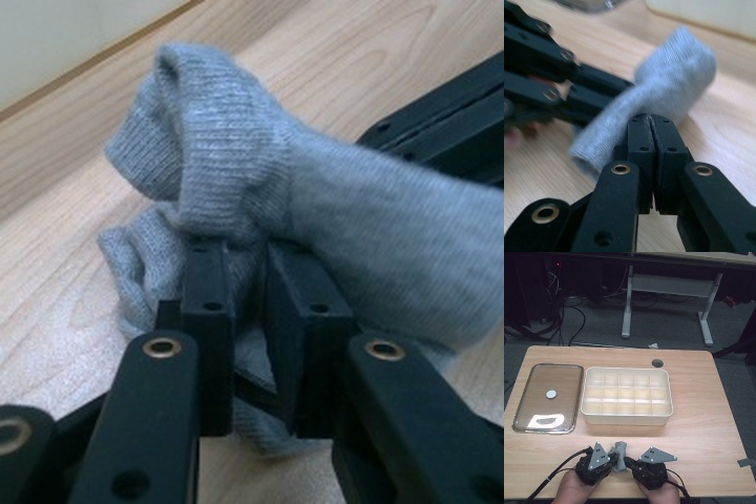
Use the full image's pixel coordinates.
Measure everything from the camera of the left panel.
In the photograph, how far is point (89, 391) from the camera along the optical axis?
107 mm

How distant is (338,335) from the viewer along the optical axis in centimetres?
7.1

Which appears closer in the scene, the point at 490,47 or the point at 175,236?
the point at 175,236

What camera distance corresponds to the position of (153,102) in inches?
3.64

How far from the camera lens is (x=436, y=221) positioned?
0.074m

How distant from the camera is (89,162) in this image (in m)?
0.152

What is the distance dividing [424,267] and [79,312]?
3.42 inches

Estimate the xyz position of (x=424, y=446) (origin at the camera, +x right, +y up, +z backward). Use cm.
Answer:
(1.8, -2.1, -5.1)

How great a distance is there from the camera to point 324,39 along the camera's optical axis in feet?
0.674

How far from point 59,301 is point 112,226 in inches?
1.14

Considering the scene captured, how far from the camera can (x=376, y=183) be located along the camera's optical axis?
3.02 inches

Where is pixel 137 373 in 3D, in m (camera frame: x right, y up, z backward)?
(-0.016, -0.016, -0.061)

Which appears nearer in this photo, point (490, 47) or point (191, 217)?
point (191, 217)

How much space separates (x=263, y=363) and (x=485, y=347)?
63 mm

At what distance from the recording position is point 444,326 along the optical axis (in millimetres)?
78

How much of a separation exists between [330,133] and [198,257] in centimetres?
9.9

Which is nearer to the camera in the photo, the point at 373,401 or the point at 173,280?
the point at 373,401
